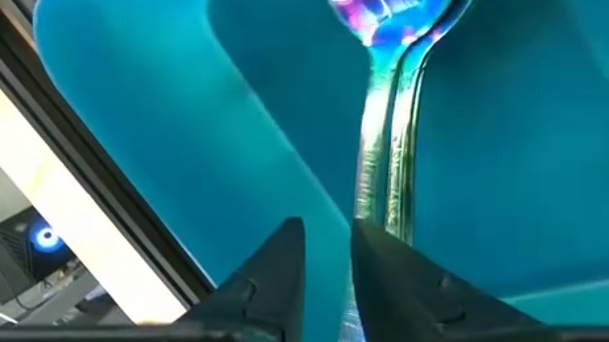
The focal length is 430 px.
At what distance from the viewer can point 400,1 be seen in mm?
108

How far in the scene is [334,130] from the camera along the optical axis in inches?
6.65

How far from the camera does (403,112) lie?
0.384 feet

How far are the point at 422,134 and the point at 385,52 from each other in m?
0.048

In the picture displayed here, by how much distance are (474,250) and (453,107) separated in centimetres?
5.9

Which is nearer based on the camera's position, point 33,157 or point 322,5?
point 322,5

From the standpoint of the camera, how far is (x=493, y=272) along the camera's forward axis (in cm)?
16.9

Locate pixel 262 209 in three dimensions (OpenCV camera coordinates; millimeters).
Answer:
(-16, 15, 166)

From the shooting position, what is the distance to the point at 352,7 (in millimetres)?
111

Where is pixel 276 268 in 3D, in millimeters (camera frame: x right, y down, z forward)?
(-5, 17, 76)

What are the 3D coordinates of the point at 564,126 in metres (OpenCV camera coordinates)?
(0.079, -0.014, 0.132)

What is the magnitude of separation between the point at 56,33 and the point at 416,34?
0.329ft

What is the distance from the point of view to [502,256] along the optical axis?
16.4cm

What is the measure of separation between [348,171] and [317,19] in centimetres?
6.1

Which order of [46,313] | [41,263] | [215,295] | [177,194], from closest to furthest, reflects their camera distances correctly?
[215,295], [177,194], [46,313], [41,263]

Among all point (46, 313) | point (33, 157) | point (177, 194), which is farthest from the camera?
point (46, 313)

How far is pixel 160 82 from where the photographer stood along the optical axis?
0.487ft

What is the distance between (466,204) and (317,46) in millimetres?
80

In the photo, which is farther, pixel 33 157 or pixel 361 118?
pixel 33 157

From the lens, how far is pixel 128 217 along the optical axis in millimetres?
237

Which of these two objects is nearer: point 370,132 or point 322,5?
point 370,132

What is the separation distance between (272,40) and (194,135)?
4.7 cm

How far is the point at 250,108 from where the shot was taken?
0.575ft
